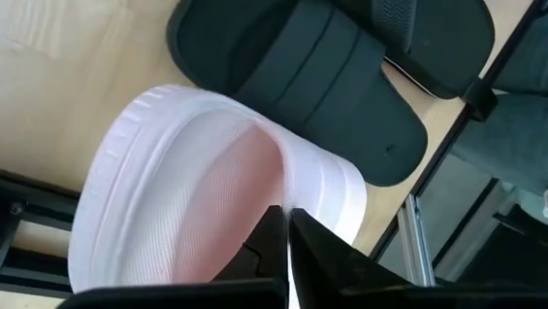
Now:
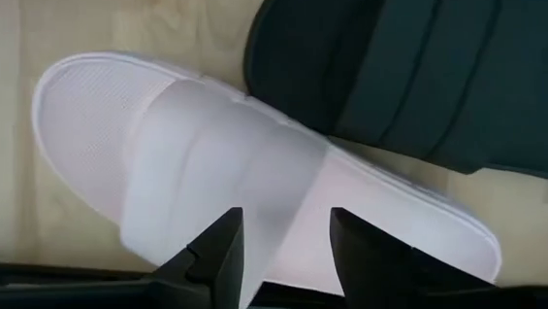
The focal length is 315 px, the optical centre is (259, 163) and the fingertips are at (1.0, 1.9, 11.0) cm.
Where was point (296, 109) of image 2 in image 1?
[208, 75]
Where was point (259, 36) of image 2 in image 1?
[184, 16]
